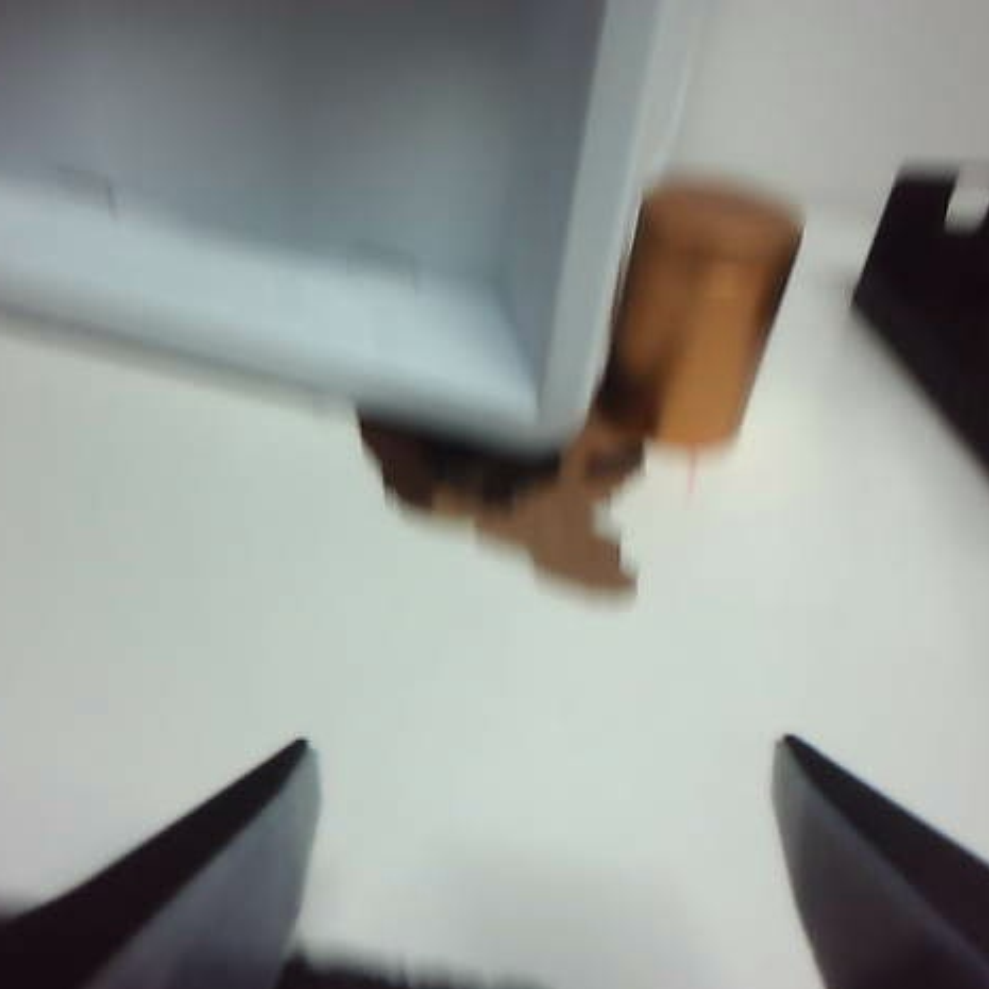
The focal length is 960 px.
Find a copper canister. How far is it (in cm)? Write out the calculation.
Position in the image: (717, 245)
Endpoints: (651, 437), (733, 187)
Apparent size = sqrt((733 - 651)**2 + (437 - 187)**2) = 263 px
Physical size ~ 7.6 cm
Depth = focal length * physical size / apparent size = 960 * 7.6 / 263 = 27.7 cm
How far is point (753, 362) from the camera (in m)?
0.288
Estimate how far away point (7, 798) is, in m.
0.187
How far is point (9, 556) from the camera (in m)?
0.234
